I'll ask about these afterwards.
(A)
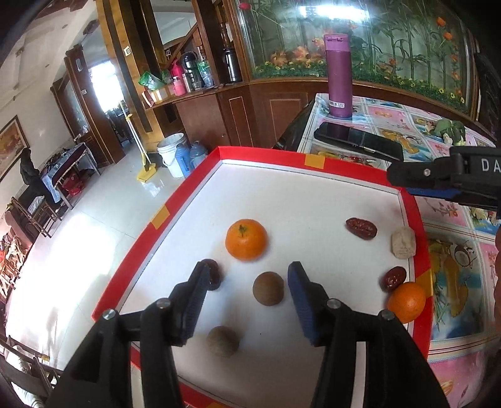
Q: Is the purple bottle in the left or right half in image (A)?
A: Right
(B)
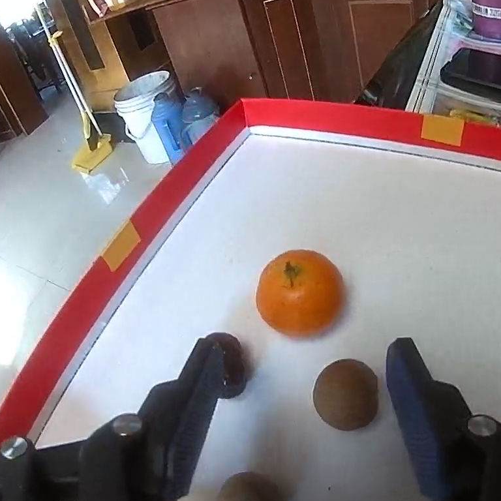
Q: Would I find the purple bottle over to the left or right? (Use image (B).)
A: Right
